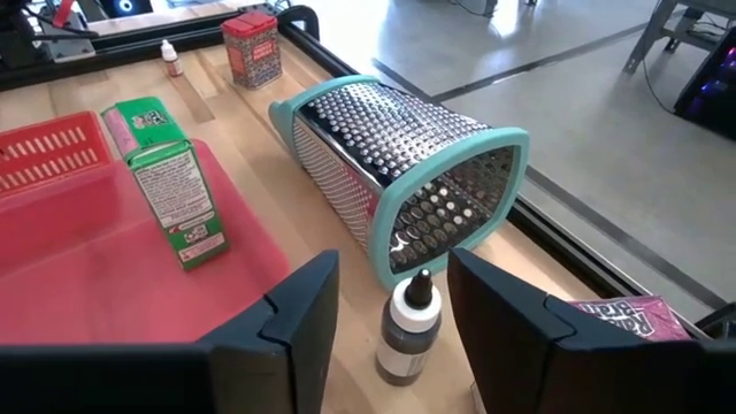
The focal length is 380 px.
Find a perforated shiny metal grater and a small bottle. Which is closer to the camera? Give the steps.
Perforated shiny metal grater: pixel (415, 170), depth ≈ 24.0 cm
Small bottle: pixel (412, 317), depth ≈ 19.8 cm
Compare the depths: 19.8 < 24.0
Closer to the camera: small bottle
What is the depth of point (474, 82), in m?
2.321
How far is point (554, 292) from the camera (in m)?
0.321
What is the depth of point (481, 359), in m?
0.085
